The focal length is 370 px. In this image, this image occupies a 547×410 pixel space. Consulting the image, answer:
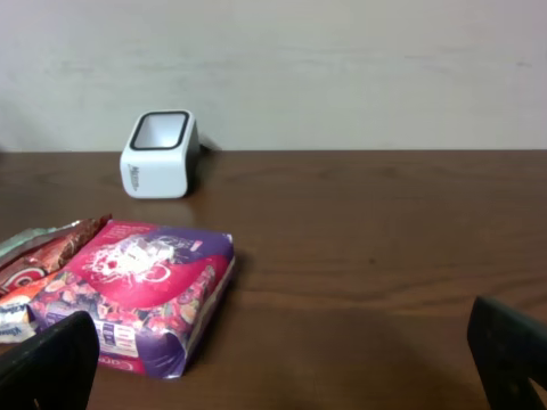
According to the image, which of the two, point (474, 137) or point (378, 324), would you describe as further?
point (474, 137)

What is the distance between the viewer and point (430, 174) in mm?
503

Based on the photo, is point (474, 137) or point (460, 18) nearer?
point (460, 18)

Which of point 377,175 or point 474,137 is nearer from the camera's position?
point 377,175

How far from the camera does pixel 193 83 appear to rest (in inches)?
22.07

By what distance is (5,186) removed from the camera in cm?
55.0

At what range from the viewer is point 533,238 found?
375 millimetres

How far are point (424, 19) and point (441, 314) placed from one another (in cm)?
38.6

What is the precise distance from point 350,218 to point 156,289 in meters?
0.240

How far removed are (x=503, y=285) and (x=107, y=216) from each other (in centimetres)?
37.4

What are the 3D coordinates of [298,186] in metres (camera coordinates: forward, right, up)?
(0.500, 0.033, 0.025)

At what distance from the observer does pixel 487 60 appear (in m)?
0.500

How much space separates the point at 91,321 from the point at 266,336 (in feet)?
0.705

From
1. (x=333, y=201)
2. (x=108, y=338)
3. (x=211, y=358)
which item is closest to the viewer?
(x=108, y=338)

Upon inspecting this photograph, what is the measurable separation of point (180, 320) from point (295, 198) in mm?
255

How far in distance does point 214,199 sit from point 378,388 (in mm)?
303

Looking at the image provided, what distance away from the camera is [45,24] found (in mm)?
540

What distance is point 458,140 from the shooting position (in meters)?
0.560

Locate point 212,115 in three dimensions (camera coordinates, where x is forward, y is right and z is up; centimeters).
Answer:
(58.3, -9.6, 14.1)

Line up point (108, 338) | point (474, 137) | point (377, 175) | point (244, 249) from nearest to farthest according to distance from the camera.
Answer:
point (108, 338) < point (244, 249) < point (377, 175) < point (474, 137)

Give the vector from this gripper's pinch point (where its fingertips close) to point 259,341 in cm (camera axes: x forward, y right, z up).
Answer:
(19.4, -1.1, -7.2)

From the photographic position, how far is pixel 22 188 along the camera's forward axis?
1.770 feet

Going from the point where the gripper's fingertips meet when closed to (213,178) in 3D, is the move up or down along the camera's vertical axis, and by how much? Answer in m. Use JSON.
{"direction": "up", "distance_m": 0.073}

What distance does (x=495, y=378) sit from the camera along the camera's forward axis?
8.6cm

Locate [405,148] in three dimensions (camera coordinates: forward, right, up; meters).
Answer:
(0.576, 0.205, 0.088)

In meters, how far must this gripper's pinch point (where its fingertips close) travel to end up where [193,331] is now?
0.183

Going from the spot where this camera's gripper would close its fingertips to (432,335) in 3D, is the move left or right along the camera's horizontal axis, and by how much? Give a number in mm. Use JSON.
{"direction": "right", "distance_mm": 122}
